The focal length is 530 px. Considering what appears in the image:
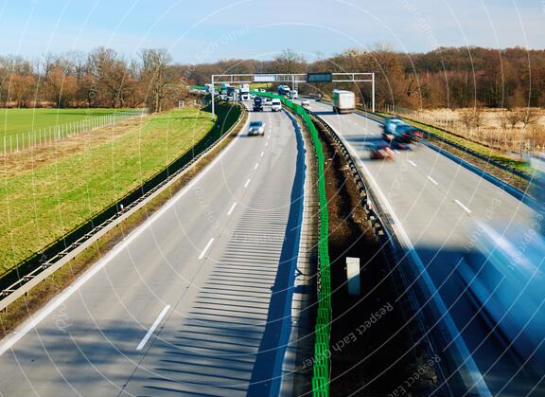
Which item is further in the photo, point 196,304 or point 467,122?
point 467,122

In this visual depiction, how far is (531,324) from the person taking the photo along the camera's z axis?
13.1 m

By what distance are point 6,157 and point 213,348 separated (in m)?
39.8

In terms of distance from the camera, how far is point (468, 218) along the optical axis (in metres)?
23.0

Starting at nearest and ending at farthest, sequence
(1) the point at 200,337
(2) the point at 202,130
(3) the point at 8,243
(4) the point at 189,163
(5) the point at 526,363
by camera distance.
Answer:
(5) the point at 526,363, (1) the point at 200,337, (3) the point at 8,243, (4) the point at 189,163, (2) the point at 202,130

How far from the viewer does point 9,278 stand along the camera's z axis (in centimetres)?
1954

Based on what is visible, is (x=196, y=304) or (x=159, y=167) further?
(x=159, y=167)

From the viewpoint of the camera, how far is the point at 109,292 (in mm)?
17136

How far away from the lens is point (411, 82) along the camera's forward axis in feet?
233

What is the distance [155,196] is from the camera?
30.0m

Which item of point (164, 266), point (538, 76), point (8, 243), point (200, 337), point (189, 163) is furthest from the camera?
point (538, 76)

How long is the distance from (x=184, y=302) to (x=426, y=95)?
57.2 meters

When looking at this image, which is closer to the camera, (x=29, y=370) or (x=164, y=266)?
(x=29, y=370)

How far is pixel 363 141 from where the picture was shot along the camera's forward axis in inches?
1866

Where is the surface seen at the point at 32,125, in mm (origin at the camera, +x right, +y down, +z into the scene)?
(-33618, -10246, 73655)

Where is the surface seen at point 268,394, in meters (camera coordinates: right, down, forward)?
(-0.09, 4.20, 11.57)

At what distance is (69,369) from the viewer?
40.6 feet

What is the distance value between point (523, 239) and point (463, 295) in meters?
2.67

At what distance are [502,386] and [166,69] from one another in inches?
2450

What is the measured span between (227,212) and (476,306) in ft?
48.4

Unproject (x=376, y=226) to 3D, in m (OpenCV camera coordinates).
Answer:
(4.27, 1.16, 21.67)

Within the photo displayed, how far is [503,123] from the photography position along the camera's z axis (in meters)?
47.8

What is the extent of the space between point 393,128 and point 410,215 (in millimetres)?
21725
